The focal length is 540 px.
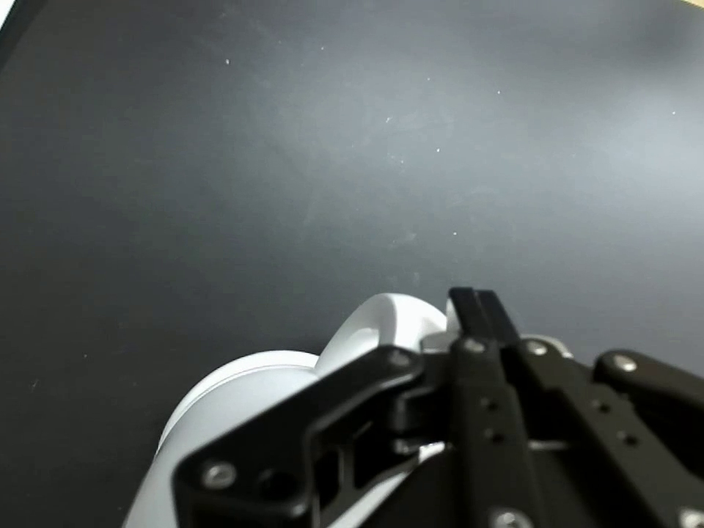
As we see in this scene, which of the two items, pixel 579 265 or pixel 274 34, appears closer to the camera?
pixel 274 34

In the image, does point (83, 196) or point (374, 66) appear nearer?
point (83, 196)

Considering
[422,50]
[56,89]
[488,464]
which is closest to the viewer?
[488,464]

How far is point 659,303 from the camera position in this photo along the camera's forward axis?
367 mm

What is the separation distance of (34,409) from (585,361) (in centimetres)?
33.6

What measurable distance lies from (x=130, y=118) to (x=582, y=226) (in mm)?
286

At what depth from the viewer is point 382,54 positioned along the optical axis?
0.326 m

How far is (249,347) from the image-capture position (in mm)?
319

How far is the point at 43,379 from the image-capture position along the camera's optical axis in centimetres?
30.0

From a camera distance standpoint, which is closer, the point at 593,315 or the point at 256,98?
the point at 256,98

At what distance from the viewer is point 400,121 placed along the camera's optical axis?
1.082 feet

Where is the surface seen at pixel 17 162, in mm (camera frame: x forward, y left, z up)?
(295, 177, 54)

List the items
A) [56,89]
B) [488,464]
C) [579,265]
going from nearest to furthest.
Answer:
[488,464]
[56,89]
[579,265]

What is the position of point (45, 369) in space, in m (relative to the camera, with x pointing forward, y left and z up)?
(0.300, 0.166, -0.057)

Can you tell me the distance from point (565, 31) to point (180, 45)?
0.788ft

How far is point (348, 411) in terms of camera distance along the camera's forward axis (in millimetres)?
102

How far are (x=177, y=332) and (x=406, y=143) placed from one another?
0.577 feet

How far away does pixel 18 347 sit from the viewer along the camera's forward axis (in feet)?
0.977

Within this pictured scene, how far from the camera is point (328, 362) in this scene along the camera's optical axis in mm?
272

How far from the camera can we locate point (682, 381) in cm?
11.0

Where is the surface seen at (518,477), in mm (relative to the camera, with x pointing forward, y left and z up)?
(76, -24, -31)

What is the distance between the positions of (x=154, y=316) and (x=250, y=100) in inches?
5.31

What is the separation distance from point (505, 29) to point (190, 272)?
0.246 metres
